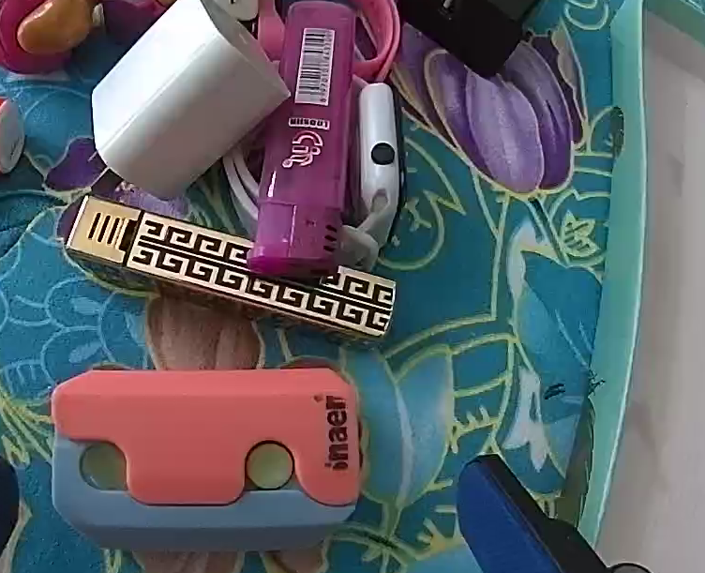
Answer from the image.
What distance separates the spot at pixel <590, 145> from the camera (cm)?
19.1 centimeters
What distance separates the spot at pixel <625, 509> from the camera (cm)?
15.1 centimeters
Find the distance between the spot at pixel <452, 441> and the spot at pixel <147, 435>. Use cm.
7.9 centimeters
